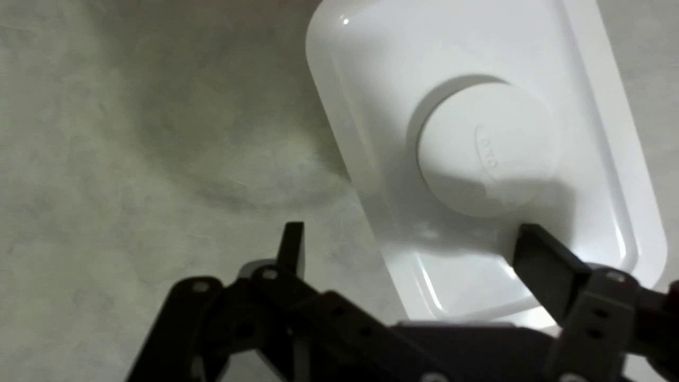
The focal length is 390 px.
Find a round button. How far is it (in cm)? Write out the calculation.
Location: (489, 142)
Opposite edges: (425, 181), (552, 117)
Span in the image = √((552 - 425)² + (181 - 117)²) = 142 px
Physical span ≈ 5.3 cm
Distance = focal length × physical span / span in the image = 390 × 5.3 / 142 = 14.6 cm
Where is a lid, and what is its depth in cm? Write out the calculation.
Location: (472, 93)
Opposite edges: (356, 187), (626, 104)
Span in the image = √((626 - 356)² + (187 - 104)²) = 282 px
Physical span ≈ 11.2 cm
Distance = focal length × physical span / span in the image = 390 × 11.2 / 282 = 15.5 cm
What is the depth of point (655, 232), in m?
0.163
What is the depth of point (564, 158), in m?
0.156
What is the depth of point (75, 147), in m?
0.362
